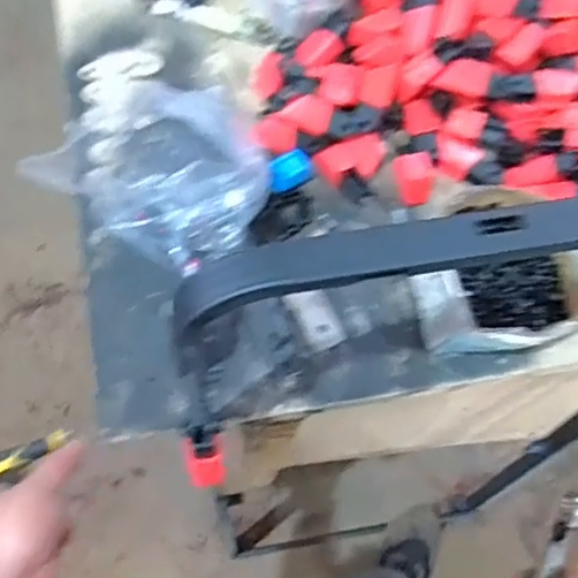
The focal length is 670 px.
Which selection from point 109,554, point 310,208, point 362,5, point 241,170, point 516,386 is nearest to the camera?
point 241,170

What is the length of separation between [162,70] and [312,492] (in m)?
0.92

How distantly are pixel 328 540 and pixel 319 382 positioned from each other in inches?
29.33

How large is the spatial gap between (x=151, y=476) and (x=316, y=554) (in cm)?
36.1

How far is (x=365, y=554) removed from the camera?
1.29 meters

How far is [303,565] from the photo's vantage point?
1295 millimetres

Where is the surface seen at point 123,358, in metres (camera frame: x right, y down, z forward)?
(-0.169, 0.072, 0.671)

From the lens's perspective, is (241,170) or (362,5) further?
(362,5)

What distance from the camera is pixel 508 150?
2.620ft

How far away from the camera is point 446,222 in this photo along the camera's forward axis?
41.3cm

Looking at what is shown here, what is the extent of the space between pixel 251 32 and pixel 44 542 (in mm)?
637

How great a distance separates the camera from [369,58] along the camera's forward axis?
0.80 metres

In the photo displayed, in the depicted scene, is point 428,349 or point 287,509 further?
point 287,509

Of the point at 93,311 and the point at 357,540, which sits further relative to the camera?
the point at 357,540

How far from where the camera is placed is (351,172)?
0.77m

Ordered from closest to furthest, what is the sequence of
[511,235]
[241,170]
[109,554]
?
1. [511,235]
2. [241,170]
3. [109,554]

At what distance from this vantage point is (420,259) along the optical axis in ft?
1.30

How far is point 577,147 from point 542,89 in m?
0.08

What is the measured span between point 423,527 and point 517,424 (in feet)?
0.87

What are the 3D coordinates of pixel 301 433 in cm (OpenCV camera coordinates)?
(1.9, 24.5, 112.6)

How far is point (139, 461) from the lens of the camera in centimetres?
133.8

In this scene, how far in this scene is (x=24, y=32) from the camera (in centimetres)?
180.6

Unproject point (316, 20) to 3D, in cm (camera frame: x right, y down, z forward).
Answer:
(3.2, -32.6, 82.6)
